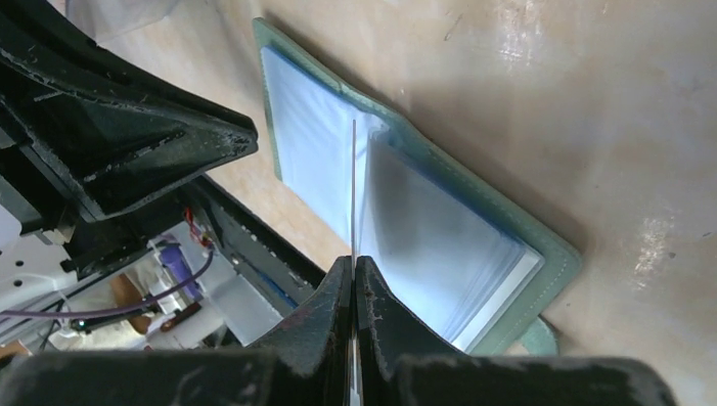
<question>i need the depth for the surface at (326, 346)
In metres, please. Format: JSON</question>
<answer>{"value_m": 0.076}</answer>
<question>How far off is the surface at (711, 164) from whoever took this picture in metres? Format: JSON</question>
<answer>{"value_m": 0.088}</answer>
<question>In this picture, how far from the camera is the surface at (206, 307) in metres? Format: JSON</question>
<answer>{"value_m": 1.056}</answer>
<question>Is the surface at (507, 152) in excess of 0.05 m from the lens? Format: JSON</question>
<answer>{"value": true}</answer>
<question>Give an estimate of the distance between the surface at (518, 60) and the surface at (326, 346). In metres, please. Format: JSON</question>
<answer>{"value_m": 0.083}</answer>
